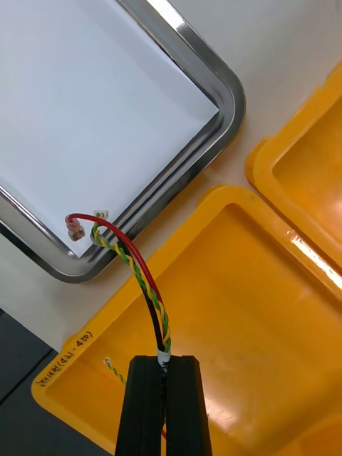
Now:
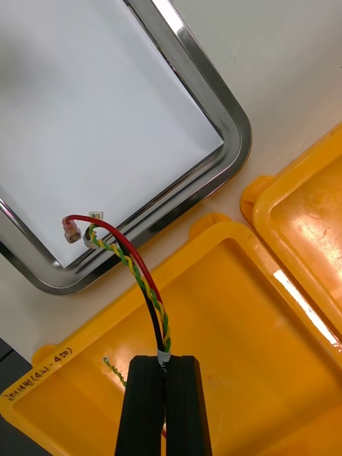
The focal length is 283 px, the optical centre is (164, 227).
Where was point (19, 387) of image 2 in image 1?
[48, 373]
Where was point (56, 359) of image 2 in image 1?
[78, 343]
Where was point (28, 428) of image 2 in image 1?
[62, 413]
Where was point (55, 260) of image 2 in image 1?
[70, 250]
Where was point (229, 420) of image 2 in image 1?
[264, 400]
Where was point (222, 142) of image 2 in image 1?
[217, 109]
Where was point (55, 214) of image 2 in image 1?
[64, 206]
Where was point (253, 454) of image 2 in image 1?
[295, 434]
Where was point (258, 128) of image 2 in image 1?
[253, 90]
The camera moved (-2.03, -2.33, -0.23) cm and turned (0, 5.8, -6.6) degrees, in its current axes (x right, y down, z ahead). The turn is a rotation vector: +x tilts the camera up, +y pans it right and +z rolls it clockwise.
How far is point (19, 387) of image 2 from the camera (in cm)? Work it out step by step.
Same point in image 1: (48, 373)
Lens distortion: small
Without the rotation = (48, 373) rotated by (0, -5.8, 6.6) degrees = (-4, 364)
Shift in x = -4 - 19 = -23 px
Pixels from centre = -4 - 164 = -168 px
Depth = (focal length * move right - pixels from centre * move ahead) / shift = (283 * (-2.03) - (-168) * (-0.23)) / (-23) = (-574.49 - 38.64) / (-23) = -613.13 / (-23) = 26.7 cm
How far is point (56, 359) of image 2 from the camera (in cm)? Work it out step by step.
Same point in image 1: (78, 343)
Lens distortion: small
Without the rotation = (78, 343) rotated by (0, -5.8, 6.6) degrees = (32, 335)
Shift in x = 32 - 56 = -24 px
Pixels from centre = 32 - 164 = -132 px
Depth = (focal length * move right - pixels from centre * move ahead) / shift = (283 * (-2.03) - (-132) * (-0.23)) / (-24) = (-574.49 - 30.36) / (-24) = -604.85 / (-24) = 25.2 cm
